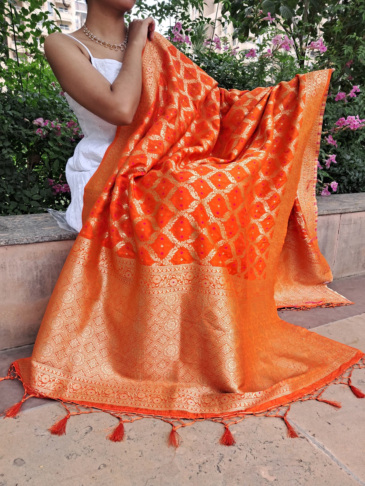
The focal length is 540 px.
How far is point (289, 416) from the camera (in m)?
1.18
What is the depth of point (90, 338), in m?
1.28
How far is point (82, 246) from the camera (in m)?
1.32
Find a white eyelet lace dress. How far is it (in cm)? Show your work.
Position in the image: (86, 147)
Endpoints: (69, 229), (105, 59)
Size in pixels = √((105 - 69)² + (229 - 59)²) = 174 px
Physical size ≈ 48.1 cm
Distance = focal length · physical size / size in pixels = 540 · 48.1 / 174 = 149.3 cm
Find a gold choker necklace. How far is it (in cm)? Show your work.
Position in the image: (107, 44)
Endpoints: (83, 31), (126, 45)
Size in pixels = √((126 - 83)² + (45 - 31)²) = 45 px
Physical size ≈ 12.2 cm
Distance = focal length · physical size / size in pixels = 540 · 12.2 / 45 = 146.4 cm
